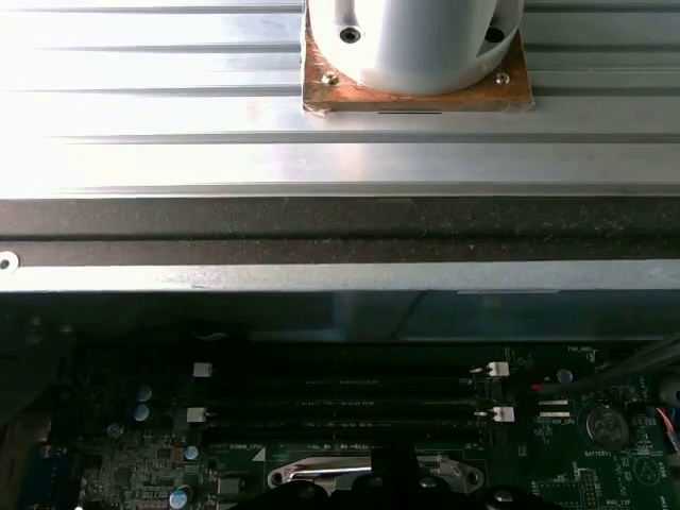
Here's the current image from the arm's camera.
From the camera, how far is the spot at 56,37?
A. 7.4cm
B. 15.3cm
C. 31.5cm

C.

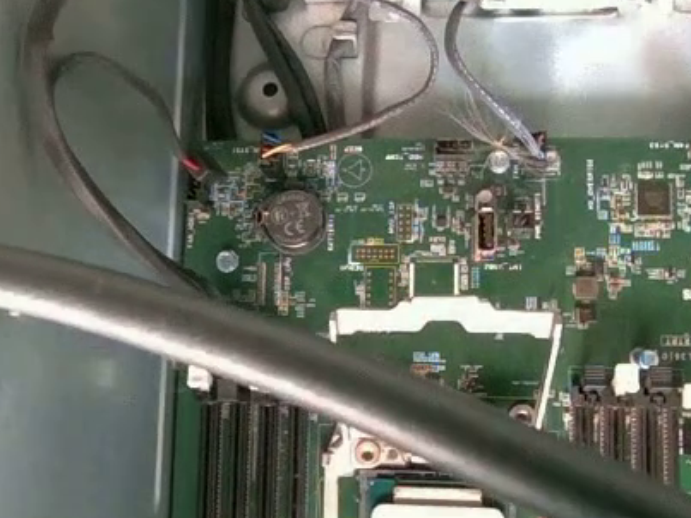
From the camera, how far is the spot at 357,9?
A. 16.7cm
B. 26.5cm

B.

